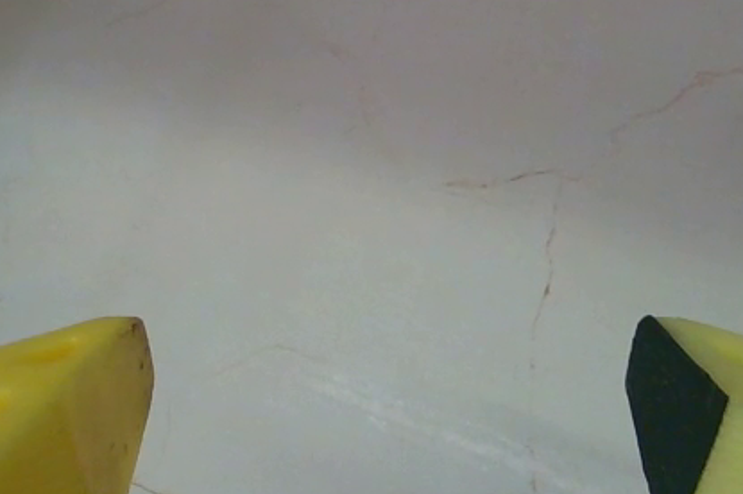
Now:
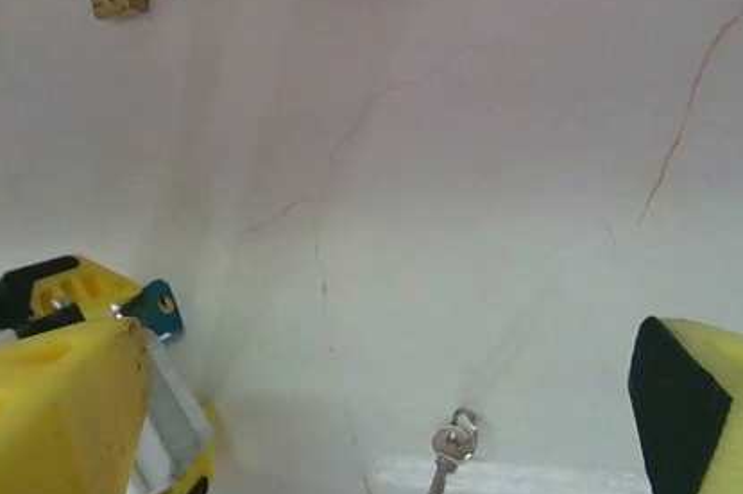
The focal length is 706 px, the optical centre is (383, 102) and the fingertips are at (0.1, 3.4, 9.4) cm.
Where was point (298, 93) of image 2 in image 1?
[586, 35]
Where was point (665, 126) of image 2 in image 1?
out of view
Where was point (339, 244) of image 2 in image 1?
[583, 242]
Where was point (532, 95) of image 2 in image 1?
out of view
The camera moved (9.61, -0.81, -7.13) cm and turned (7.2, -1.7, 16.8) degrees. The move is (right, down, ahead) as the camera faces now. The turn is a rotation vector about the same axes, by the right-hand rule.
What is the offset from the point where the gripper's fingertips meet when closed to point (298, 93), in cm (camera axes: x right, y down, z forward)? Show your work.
Match in image 1: (586, 35)
Lens distortion: small
Corrected for the turn = (586, 35) rotated by (-7.2, 1.7, -16.8) degrees = (591, 64)
Parallax in x = 591 - 298 = 293 px
Pixels from centre = 591 - 383 = 208 px
Depth = (focal length * move right - pixels from centre * move ahead) / parallax = (706 * 9.61 - 208 * (-7.13)) / 293 = (6784.66 - (-1483.04)) / 293 = 8267.7 / 293 = 28.2 cm
Right of the camera = (x - centre x) * depth / focal length = (298 - 383) * 28.2 / 706 = -3.4 cm
Down from the camera = (y - centre y) * depth / focal length = (93 - 102) * 28.2 / 706 = -0.4 cm
From the fingertips = (right, down, depth) - fingertips = (-3.4, -0.4, 28.2) - (0.1, 3.4, 9.4) = (-3.5, -3.8, 18.8) cm
Would the fingertips close on that exact spot? no
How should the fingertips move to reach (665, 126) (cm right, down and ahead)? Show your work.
Match in image 1: out of view, so can't triangulate
Estimated depth ~ 21.1 cm
Right of the camera = (x - centre x) * depth / focal length = (665 - 383) * 21.1 / 706 = 8.4 cm
Down from the camera = (y - centre y) * depth / focal length = (126 - 102) * 21.1 / 706 = 0.7 cm
From the fingertips = (right, down, depth) - fingertips = (8.4, 0.7, 21.1) - (0.1, 3.4, 9.4) = (8.3, -2.7, 11.7) cm
Would the fingertips close on that exact spot? no
